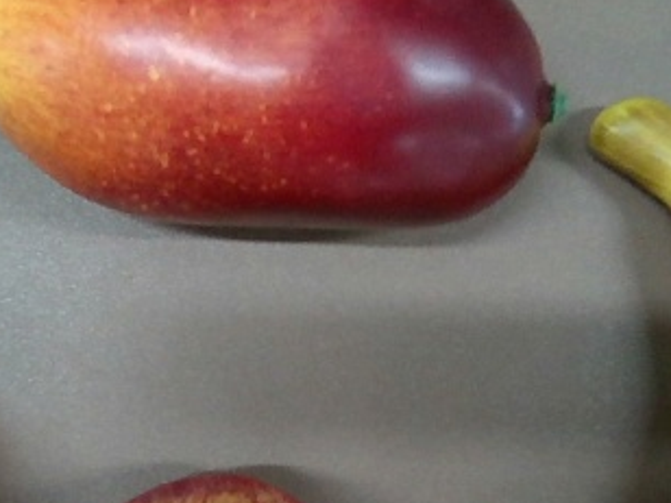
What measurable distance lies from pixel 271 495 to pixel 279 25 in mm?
91

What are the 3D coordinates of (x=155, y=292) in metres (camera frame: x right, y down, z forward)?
(-0.043, 0.010, 0.203)

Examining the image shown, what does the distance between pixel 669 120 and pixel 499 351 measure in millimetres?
66

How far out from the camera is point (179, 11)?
5.98 inches

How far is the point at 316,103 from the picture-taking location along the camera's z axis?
0.501ft

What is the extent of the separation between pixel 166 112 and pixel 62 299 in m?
0.069

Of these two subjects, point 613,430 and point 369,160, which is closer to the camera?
point 369,160

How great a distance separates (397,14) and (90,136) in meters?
0.060

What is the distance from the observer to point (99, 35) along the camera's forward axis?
0.154 meters

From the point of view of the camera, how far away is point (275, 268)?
205 millimetres

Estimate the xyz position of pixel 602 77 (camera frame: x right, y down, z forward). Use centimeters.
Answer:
(6.5, -4.2, 21.4)

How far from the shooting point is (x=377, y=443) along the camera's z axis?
0.203 meters

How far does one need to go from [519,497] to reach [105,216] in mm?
122

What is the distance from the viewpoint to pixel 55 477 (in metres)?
0.198

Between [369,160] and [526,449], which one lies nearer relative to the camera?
[369,160]

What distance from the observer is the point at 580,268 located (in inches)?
8.27

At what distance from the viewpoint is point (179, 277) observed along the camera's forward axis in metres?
0.204

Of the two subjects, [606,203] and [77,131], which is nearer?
[77,131]

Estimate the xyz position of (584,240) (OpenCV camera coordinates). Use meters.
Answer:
(0.061, -0.002, 0.211)

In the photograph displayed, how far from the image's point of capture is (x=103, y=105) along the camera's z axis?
156mm

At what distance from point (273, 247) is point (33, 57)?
7.2 centimetres
